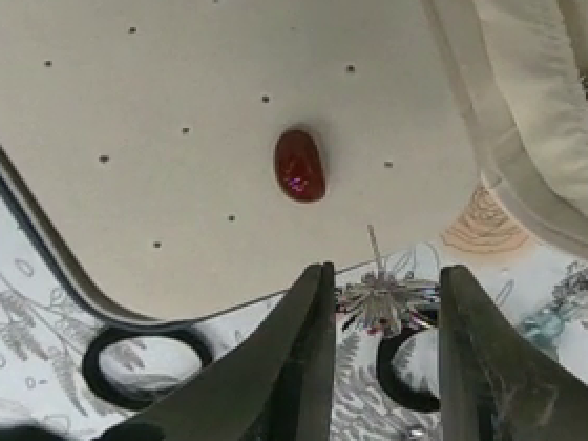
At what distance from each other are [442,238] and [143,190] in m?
0.09

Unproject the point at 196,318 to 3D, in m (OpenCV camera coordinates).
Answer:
(-0.025, 0.025, 0.222)

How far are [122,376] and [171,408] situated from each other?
0.650 feet

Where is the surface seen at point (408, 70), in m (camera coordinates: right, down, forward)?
(0.026, -0.034, 0.183)

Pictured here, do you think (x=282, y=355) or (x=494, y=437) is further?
(x=282, y=355)

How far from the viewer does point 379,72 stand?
0.602 feet

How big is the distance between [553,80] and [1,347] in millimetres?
192

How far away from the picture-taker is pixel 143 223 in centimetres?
20.7

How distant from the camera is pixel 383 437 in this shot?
0.29 m

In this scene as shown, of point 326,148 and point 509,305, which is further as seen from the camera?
point 509,305

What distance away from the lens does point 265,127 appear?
19.2 cm

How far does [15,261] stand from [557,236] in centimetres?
15.8

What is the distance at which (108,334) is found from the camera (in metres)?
0.26

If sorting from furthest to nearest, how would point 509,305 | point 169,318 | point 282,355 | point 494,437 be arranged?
1. point 509,305
2. point 169,318
3. point 282,355
4. point 494,437

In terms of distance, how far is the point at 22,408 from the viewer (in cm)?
28.4

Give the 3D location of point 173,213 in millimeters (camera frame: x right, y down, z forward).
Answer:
(-29, -2, 205)

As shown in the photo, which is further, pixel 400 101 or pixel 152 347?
pixel 152 347

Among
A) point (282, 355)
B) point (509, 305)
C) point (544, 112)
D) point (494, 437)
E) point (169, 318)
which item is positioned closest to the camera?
point (494, 437)

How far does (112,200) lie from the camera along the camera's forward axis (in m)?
0.20

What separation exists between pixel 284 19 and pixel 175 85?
29 mm

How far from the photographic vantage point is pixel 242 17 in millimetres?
179

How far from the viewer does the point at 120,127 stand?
19.4 centimetres
